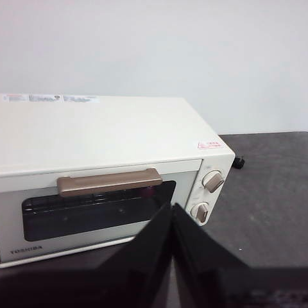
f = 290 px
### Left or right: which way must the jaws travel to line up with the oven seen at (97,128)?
Left

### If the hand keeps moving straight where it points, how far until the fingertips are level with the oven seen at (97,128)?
Around 0.332 metres

